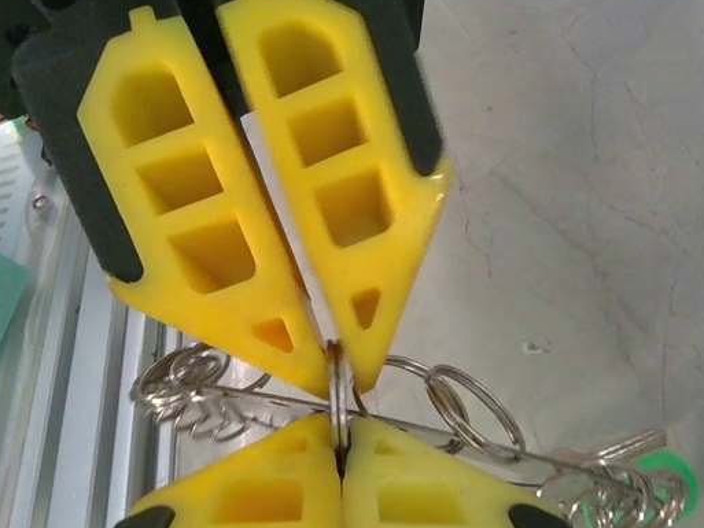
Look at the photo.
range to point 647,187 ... 0.260 metres
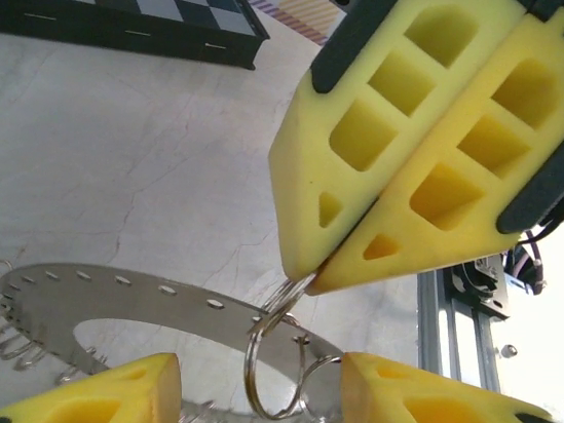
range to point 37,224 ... 0.237 metres
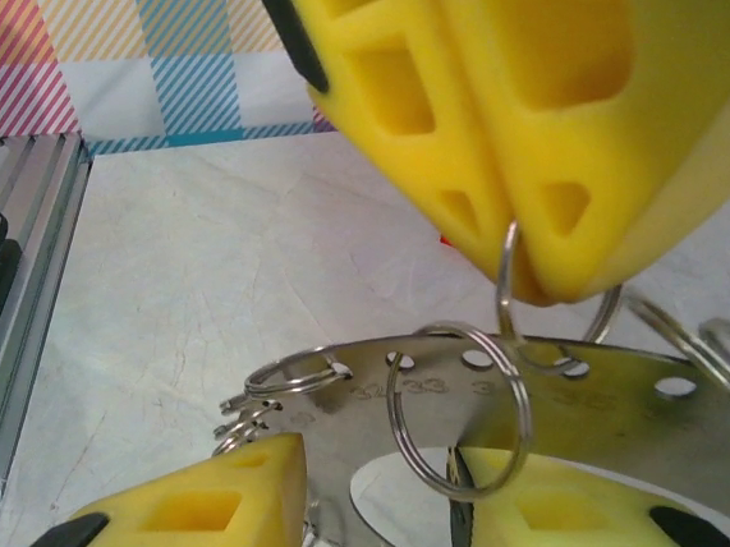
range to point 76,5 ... 0.478 metres
